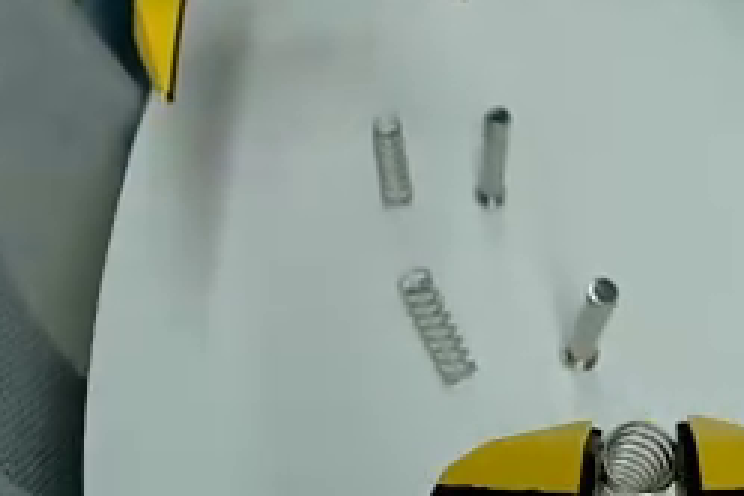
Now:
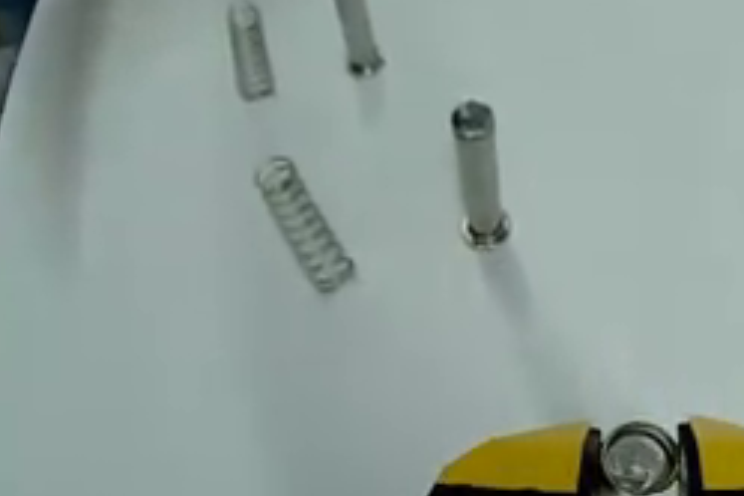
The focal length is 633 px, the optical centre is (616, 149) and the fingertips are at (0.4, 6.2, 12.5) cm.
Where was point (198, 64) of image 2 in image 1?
[342, 159]
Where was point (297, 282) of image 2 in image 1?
[427, 372]
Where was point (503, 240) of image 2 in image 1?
[591, 366]
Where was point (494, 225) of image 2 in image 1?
[588, 356]
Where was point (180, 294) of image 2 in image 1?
[322, 360]
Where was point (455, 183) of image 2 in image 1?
[557, 312]
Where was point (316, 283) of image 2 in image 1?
[443, 375]
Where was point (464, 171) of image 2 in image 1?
[575, 315]
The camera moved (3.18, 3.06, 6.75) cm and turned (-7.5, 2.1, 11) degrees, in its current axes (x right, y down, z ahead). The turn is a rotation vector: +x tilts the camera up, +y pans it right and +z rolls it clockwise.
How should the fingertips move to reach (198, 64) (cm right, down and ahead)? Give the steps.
Same point in image 1: (342, 159)
Lens distortion: too large to triangulate
Depth by eye: about 24.0 cm
Right of the camera: about -18.9 cm
Down from the camera: about -3.9 cm
From the fingertips = (right, down, depth) - fingertips = (-18.9, -3.9, 24.0) - (0.4, 6.2, 12.5) = (-19.3, -10.1, 11.5) cm
Between the fingers? no
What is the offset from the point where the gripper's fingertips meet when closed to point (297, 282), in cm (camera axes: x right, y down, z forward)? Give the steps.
Same point in image 1: (427, 372)
Lens distortion: too large to triangulate
Depth by eye: about 18.5 cm
Right of the camera: about -10.4 cm
Down from the camera: about 4.4 cm
From the fingertips = (right, down, depth) - fingertips = (-10.4, 4.4, 18.5) - (0.4, 6.2, 12.5) = (-10.8, -1.8, 6.0) cm
Between the fingers? no
